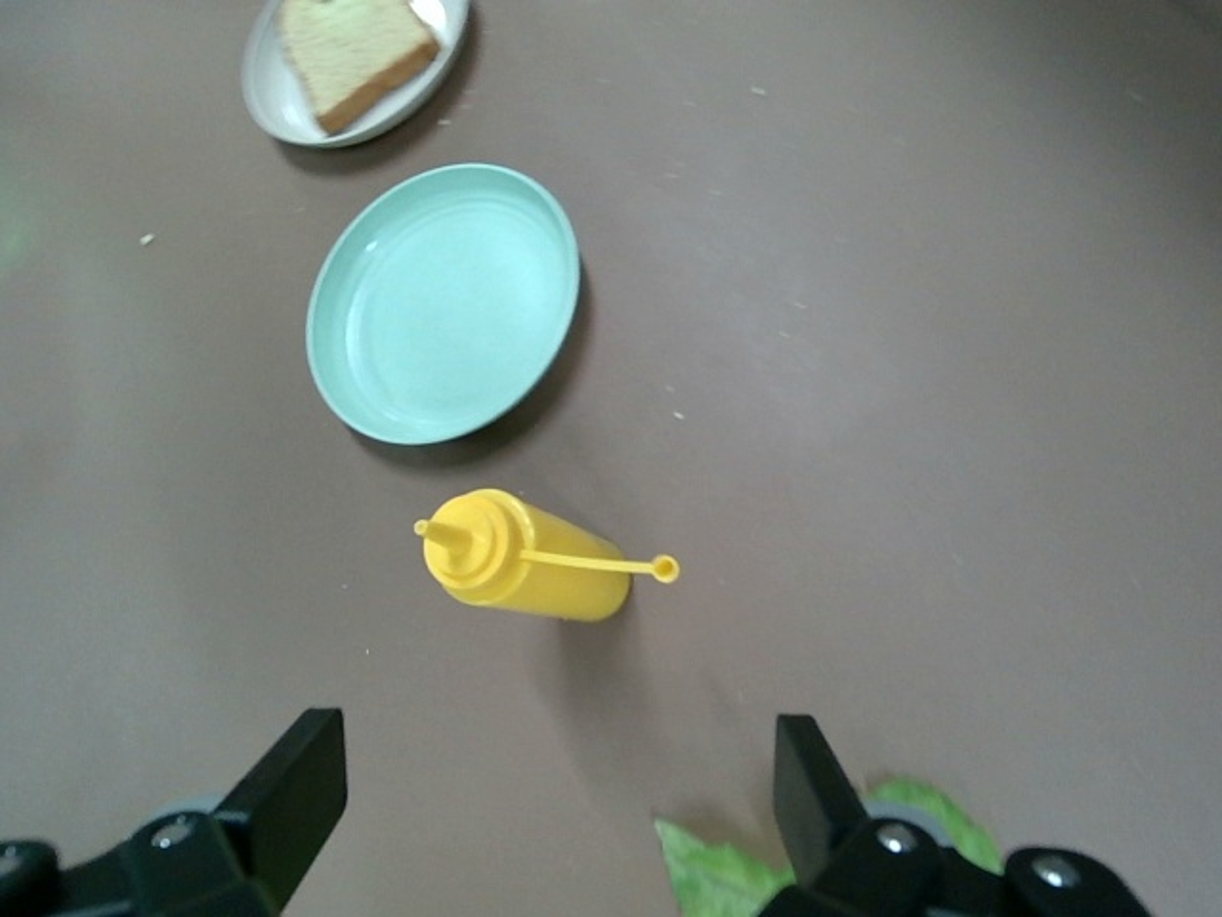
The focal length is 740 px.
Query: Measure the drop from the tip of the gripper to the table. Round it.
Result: 24 cm.
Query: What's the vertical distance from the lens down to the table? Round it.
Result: 41 cm.
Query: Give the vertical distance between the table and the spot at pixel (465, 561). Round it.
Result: 15 cm.
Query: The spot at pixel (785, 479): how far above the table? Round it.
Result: 0 cm.
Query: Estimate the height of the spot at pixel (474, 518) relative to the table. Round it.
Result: 15 cm.
